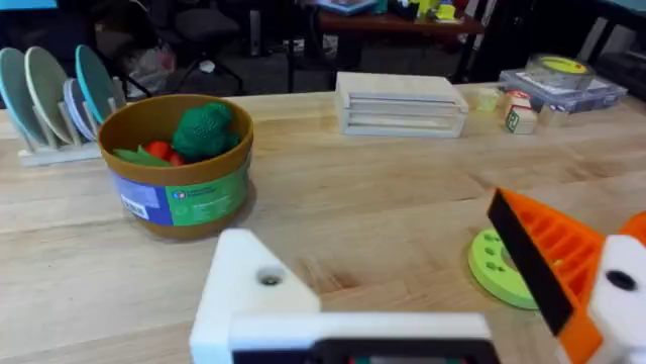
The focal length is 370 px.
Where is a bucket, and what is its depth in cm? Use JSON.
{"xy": [185, 198], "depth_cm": 32.4}
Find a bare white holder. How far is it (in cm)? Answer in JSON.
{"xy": [38, 155], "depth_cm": 44.2}
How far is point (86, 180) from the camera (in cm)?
43.0
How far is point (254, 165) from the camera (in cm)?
47.5
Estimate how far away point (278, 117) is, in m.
0.577
